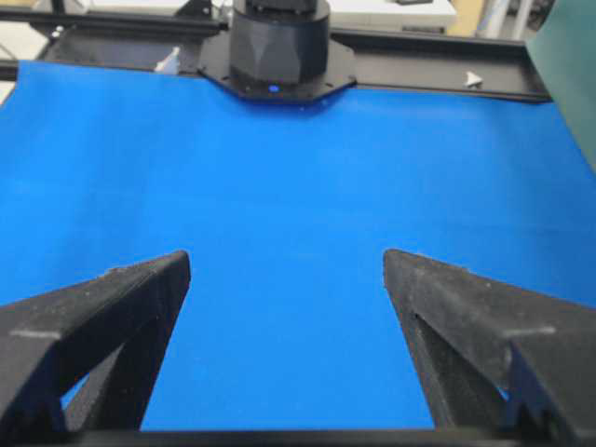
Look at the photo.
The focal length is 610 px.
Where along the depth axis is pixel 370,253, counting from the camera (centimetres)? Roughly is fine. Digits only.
55
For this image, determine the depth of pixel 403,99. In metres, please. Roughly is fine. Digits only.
0.73
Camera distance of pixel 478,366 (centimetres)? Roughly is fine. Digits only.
10
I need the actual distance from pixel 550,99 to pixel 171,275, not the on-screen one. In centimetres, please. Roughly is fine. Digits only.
73
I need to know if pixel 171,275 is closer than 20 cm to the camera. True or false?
True
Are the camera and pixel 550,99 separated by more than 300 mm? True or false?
True
